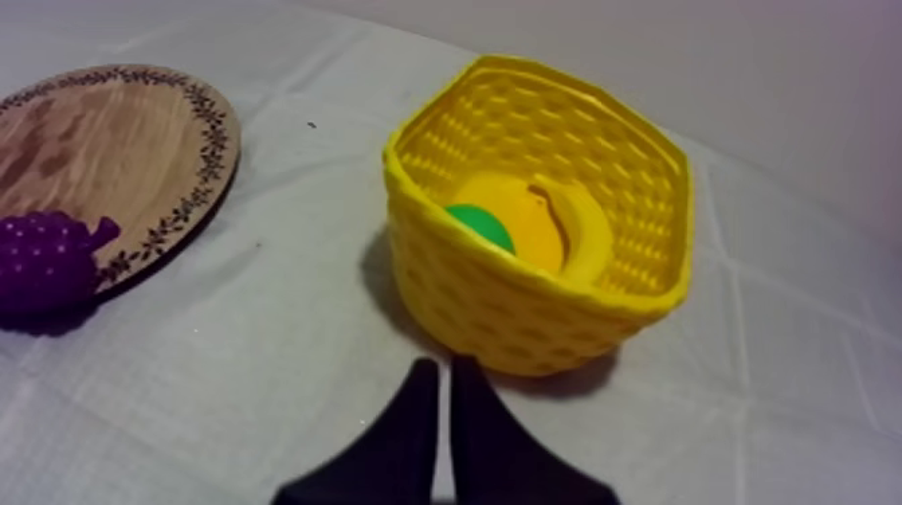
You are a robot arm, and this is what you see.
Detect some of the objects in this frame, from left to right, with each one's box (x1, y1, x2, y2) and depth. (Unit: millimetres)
- round wooden board: [0, 64, 240, 294]; 359 mm
- purple toy grapes: [0, 212, 119, 314]; 215 mm
- yellow basket: [384, 55, 693, 376]; 410 mm
- green toy fruit: [446, 204, 515, 254]; 320 mm
- yellow toy banana: [534, 175, 613, 283]; 385 mm

